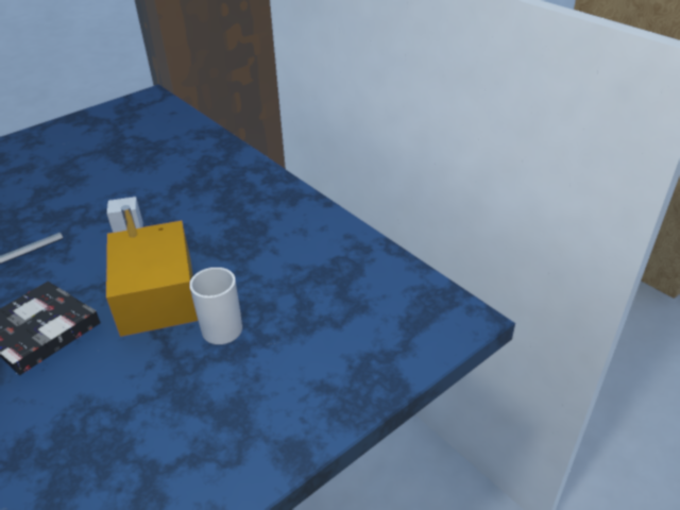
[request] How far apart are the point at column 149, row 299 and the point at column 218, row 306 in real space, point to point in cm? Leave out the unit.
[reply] 8
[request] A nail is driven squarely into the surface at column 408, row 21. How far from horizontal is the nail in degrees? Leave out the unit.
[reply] 0
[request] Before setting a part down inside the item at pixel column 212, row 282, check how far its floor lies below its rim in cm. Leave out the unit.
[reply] 7
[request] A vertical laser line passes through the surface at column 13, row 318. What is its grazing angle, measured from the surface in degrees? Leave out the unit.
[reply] 80
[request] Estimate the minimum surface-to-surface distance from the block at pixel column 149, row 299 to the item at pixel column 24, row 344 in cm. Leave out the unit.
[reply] 2
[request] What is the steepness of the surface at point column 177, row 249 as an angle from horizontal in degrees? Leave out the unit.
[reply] 0
